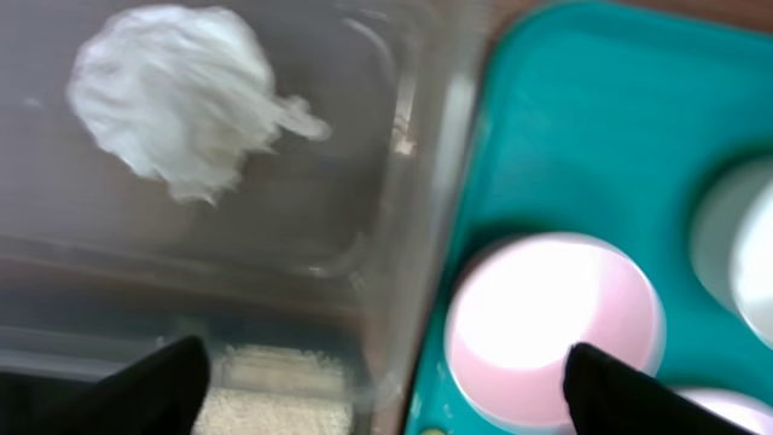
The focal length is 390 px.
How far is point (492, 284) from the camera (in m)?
0.250
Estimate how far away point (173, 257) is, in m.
0.244
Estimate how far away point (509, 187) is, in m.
0.242
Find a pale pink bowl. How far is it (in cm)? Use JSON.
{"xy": [557, 291], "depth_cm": 25.5}
